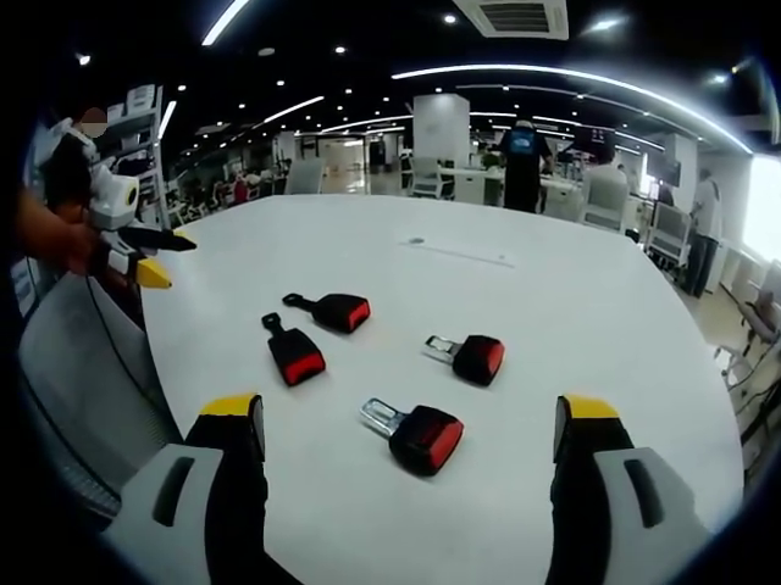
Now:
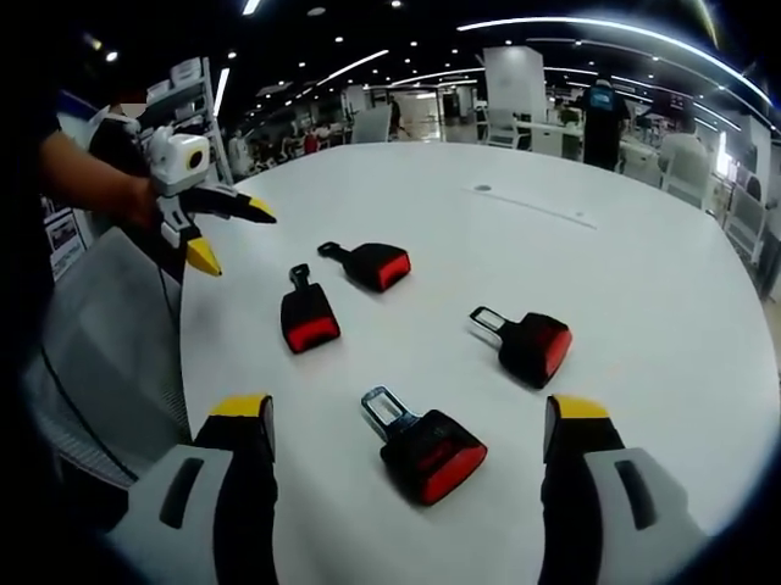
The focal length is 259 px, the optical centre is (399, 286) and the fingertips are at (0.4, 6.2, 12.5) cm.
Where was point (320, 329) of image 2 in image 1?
[309, 364]
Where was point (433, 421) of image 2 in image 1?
[421, 413]
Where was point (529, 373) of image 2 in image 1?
[477, 376]
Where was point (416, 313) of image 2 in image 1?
[382, 346]
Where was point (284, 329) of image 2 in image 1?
[280, 367]
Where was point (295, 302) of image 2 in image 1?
[280, 345]
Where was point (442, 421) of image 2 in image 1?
[428, 411]
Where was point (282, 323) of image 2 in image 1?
[276, 362]
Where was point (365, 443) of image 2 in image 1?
[367, 441]
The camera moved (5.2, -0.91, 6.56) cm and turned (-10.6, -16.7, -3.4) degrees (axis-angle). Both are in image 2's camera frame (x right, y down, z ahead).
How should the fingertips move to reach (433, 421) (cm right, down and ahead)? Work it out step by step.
In image 1: (421, 413)
Lens distortion: small
Without the rotation = (421, 413) rotated by (10.6, 16.7, 3.4) degrees = (490, 367)
Disparity in x = 490 - 433 = 57 px
Pixels from centre = 490 - 399 = 91 px
Depth = (focal length × move right - pixels from centre × move ahead) / disparity = (259 × 5.2 - 91 × 6.56) / 57 = (1346.8 - 596.96) / 57 = 749.84 / 57 = 13.2 cm
Right of the camera ≈ 2.0 cm
Down from the camera ≈ 7.7 cm
From the fingertips = (right, down, depth) - fingertips = (2.0, 7.7, 13.2) - (0.4, 6.2, 12.5) = (1.6, 1.5, 0.7) cm
Between the fingers? maybe
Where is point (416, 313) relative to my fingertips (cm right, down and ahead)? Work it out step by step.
In image 1: (382, 346)
Lens distortion: small
Without the rotation = (382, 346) rotated by (10.6, 16.7, 3.4) degrees = (456, 299)
Disparity in x = 456 - 416 = 40 px
Pixels from centre = 456 - 399 = 57 px
Depth = (focal length × move right - pixels from centre × move ahead) / disparity = (259 × 5.2 - 57 × 6.56) / 40 = (1346.8 - 373.92) / 40 = 972.88 / 40 = 24.3 cm
Right of the camera = (x - centre x) × depth / focal length = (416 - 399) × 24.3 / 259 = 1.6 cm
Down from the camera = (y - centre y) × depth / focal length = (313 - 286) × 24.3 / 259 = 2.5 cm
From the fingertips = (right, down, depth) - fingertips = (1.6, 2.5, 24.3) - (0.4, 6.2, 12.5) = (1.2, -3.7, 11.8) cm
Between the fingers? no
